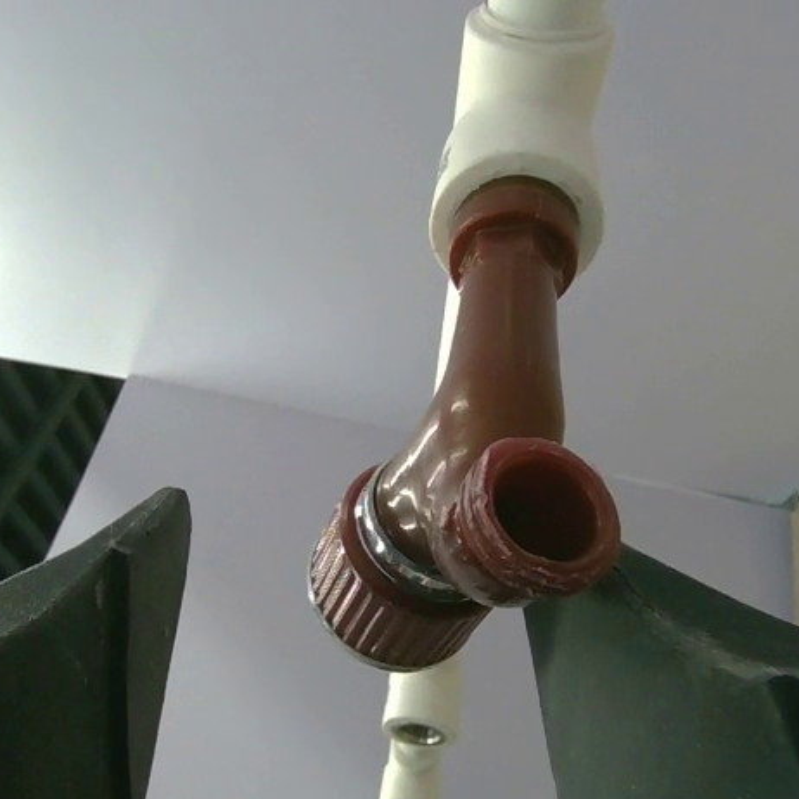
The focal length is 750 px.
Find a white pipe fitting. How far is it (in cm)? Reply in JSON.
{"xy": [521, 121], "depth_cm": 15.4}
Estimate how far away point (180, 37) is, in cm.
60.4
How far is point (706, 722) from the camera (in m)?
0.068
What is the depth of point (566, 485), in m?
0.093
